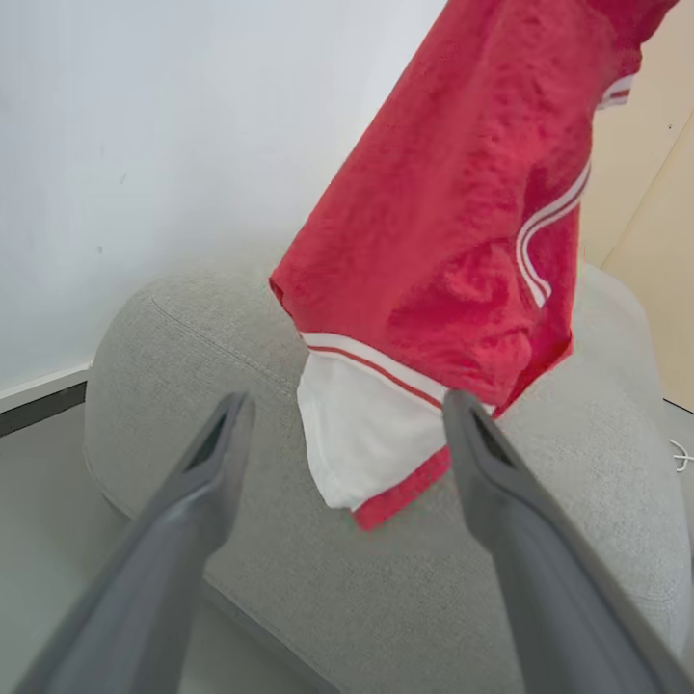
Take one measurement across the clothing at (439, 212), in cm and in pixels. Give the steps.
Real size: about 15.2 cm
Endpoints: (349, 154), (573, 299)
Size in the image = sqrt((573 - 349)^2 + (299 - 154)^2) = 267 px
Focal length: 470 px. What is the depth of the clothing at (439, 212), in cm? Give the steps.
Depth = focal length * real size / size in the image = 470 * 15.2 / 267 = 26.8 cm
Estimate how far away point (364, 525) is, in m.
0.333
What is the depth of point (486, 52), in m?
0.222
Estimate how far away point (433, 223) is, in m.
0.244
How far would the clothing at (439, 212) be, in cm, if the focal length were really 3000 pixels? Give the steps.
Depth = focal length * real size / size in the image = 3000 * 15.2 / 267 = 170.8 cm
